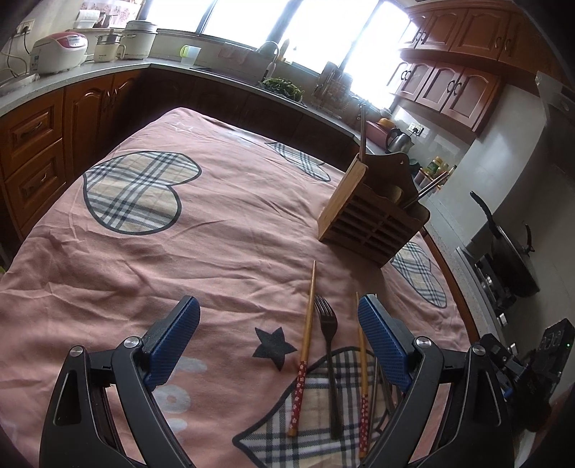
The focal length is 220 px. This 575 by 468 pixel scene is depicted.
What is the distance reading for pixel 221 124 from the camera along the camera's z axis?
0.55 m

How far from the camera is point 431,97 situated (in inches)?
37.53

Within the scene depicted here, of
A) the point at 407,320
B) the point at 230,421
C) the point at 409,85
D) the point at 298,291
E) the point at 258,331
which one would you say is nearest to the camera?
the point at 230,421

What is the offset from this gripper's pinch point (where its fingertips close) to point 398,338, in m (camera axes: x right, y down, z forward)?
(0.049, 0.007, -0.057)

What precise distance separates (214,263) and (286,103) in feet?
4.10

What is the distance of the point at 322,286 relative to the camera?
0.913ft

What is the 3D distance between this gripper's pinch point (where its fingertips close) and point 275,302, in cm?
10.6

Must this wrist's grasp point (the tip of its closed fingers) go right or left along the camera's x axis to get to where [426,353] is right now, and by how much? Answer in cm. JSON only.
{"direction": "right", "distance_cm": 5.6}

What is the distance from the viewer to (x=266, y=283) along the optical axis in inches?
9.60

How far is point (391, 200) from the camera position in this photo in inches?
11.58

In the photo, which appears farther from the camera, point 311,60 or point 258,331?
point 311,60

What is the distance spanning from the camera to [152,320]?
15.9 cm

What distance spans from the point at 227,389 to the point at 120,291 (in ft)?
0.41

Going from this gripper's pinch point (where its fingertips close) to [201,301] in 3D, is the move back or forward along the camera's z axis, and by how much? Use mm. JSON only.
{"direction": "forward", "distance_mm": 60}

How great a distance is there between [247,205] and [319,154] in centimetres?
121.1

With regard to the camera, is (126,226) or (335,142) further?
(335,142)

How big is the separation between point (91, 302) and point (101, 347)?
0.138ft

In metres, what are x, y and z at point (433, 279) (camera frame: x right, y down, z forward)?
(0.379, 0.104, 0.433)

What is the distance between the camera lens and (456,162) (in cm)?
100.9

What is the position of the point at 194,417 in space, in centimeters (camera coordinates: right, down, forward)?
(-6.3, 13.8, 11.9)

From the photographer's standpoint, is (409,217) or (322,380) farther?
(409,217)

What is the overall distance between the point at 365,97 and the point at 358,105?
1.212 ft

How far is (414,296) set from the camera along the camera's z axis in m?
0.36

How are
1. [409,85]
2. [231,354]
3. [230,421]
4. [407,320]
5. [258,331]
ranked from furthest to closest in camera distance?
[409,85]
[407,320]
[258,331]
[231,354]
[230,421]

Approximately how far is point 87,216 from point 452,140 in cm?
177.1

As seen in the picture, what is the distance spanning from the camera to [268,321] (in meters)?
0.21

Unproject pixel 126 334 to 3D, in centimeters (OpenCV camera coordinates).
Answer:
(-12.4, 8.2, 14.0)
